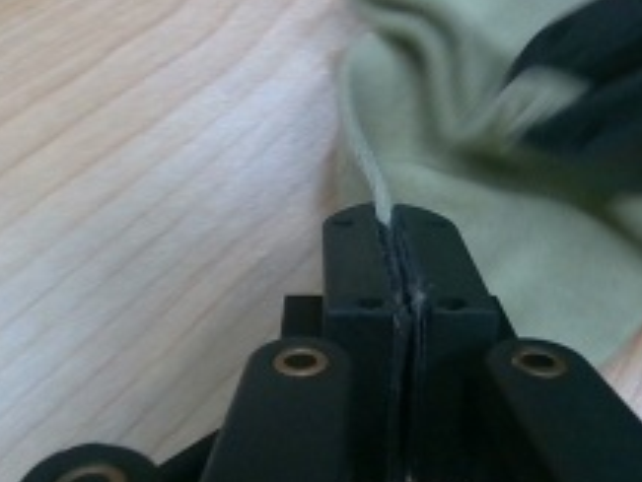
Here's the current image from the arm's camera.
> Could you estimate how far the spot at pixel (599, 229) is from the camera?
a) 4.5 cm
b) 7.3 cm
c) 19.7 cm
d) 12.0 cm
d)
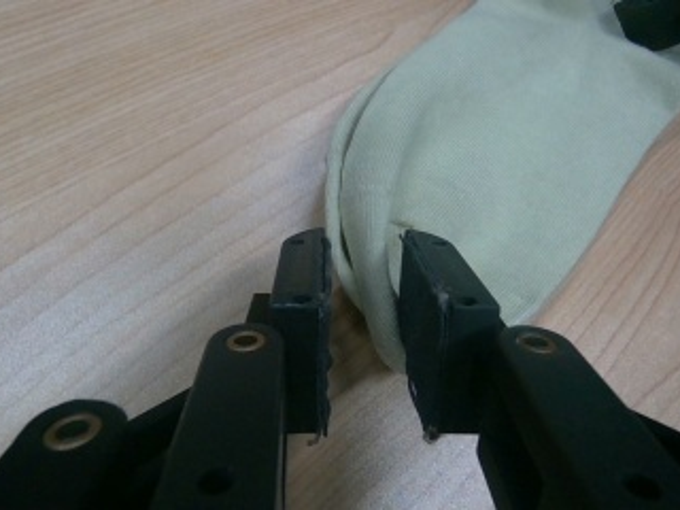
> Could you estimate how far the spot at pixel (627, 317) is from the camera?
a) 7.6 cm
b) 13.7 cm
b)
